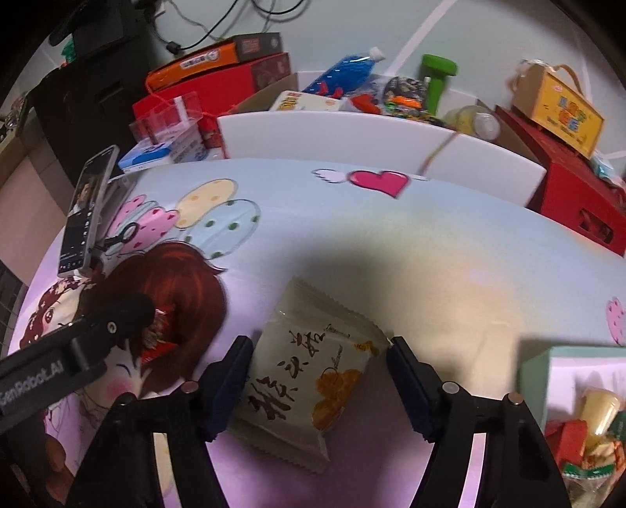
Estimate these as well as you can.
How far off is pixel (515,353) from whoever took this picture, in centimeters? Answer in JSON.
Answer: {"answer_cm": 10.9}
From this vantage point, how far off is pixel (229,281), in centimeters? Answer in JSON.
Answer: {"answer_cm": 14.8}
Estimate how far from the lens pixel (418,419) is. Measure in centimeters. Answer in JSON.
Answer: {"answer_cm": 7.1}
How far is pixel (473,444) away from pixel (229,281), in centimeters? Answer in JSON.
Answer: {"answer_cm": 17.8}
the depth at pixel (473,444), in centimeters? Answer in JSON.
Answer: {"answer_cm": 8.6}
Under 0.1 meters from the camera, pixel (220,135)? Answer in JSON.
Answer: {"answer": false}
